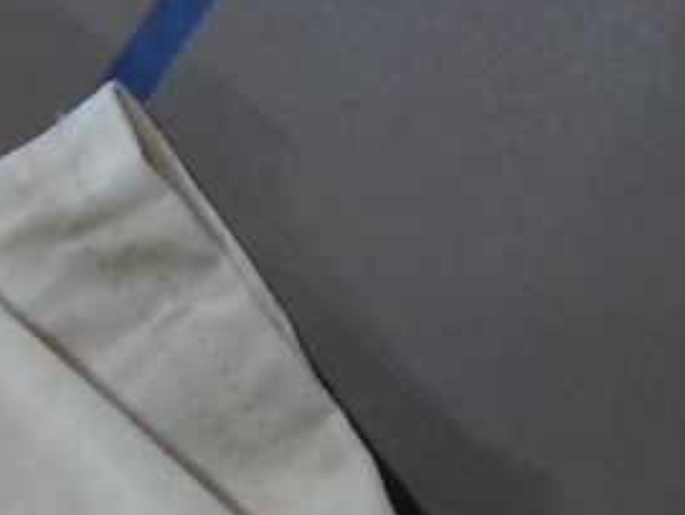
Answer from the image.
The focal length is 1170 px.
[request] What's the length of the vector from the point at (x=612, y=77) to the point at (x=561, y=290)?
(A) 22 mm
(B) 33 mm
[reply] (B) 33 mm
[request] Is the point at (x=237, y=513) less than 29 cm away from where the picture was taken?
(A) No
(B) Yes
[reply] (B) Yes
